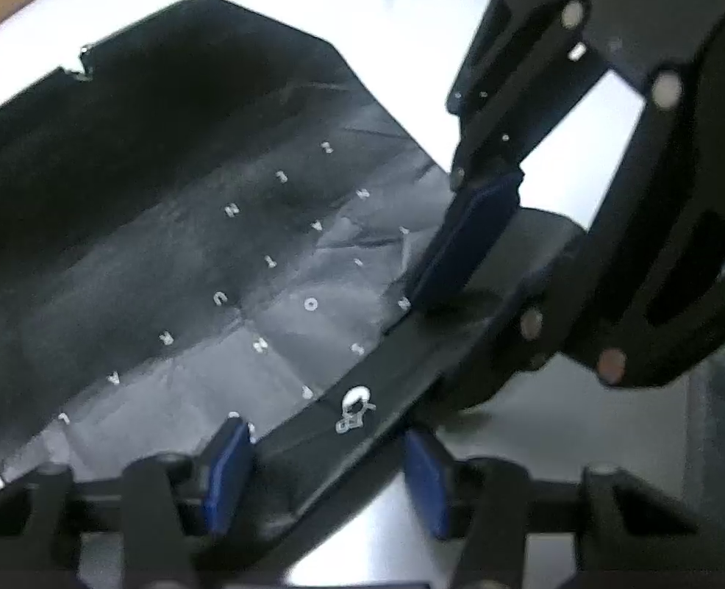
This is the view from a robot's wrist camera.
(1) Point (24, 52) further away than point (564, 345)? Return a boolean.
Solution: True
(2) Tell me the distance from the camera to point (28, 61). (in millimeters)
Solution: Approx. 375 millimetres.
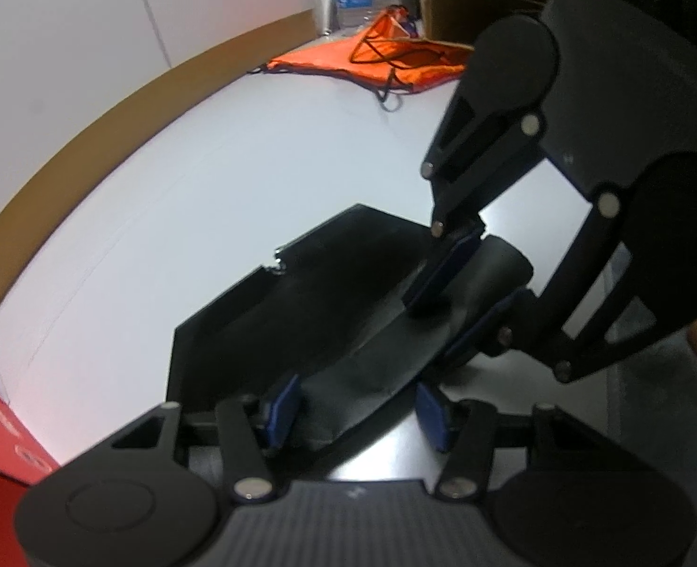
(3) Point (161, 32) further away than point (579, 530)? Return a boolean.
Solution: True
(4) Tell me the distance from the camera to point (447, 245). (in millimeters)
Solution: Approx. 127 millimetres.
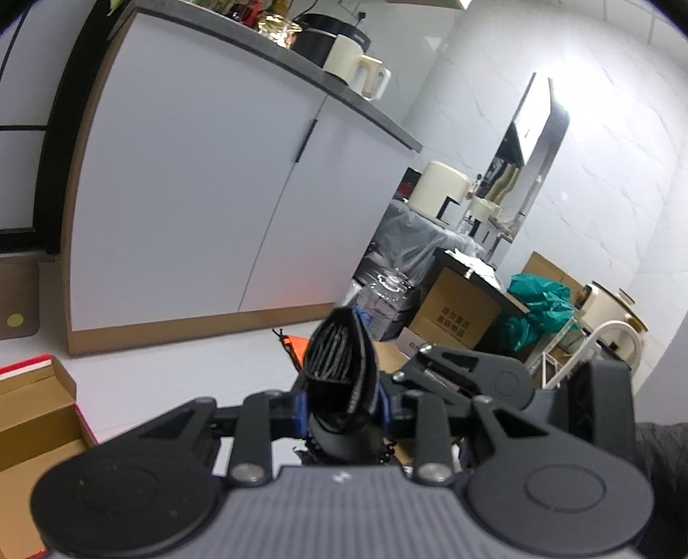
(5) Point (176, 192) further away than point (582, 224)? Return a boolean.
Solution: False
(6) Tell me the distance from the camera to point (404, 314). (in millimeters)
Solution: Approx. 1205 millimetres.
